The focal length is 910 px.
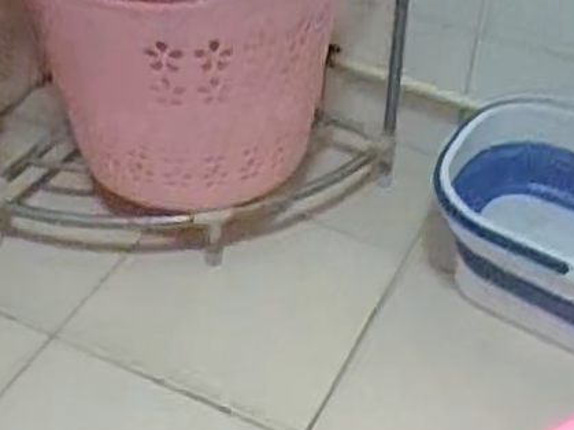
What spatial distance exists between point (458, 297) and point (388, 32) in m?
0.369

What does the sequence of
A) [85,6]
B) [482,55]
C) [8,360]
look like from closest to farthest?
1. [85,6]
2. [8,360]
3. [482,55]

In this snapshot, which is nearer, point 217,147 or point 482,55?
point 217,147

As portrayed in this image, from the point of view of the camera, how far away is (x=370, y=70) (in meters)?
1.235

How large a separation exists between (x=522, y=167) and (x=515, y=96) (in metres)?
0.085

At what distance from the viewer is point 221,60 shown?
2.814 feet

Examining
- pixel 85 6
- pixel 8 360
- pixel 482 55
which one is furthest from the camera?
pixel 482 55

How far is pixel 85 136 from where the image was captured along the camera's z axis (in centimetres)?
104.7

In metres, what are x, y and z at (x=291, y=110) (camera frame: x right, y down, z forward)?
(0.005, -0.111, 0.962)

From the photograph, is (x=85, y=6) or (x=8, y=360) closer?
(x=85, y=6)

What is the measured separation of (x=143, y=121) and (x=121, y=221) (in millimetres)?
151

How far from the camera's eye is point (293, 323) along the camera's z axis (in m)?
1.122

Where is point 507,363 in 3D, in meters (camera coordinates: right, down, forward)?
(0.246, 0.165, 0.993)

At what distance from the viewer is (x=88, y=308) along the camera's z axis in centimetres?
112.5

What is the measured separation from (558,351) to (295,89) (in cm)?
40.1

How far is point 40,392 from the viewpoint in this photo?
3.151ft

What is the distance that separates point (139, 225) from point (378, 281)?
0.295 metres

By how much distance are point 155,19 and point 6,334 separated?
405 mm

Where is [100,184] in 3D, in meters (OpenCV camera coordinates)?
(-0.217, -0.036, 1.074)

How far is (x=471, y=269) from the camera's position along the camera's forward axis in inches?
39.33

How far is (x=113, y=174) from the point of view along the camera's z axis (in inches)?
41.54

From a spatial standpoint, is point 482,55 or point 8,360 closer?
point 8,360

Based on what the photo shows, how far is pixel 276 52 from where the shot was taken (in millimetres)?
870
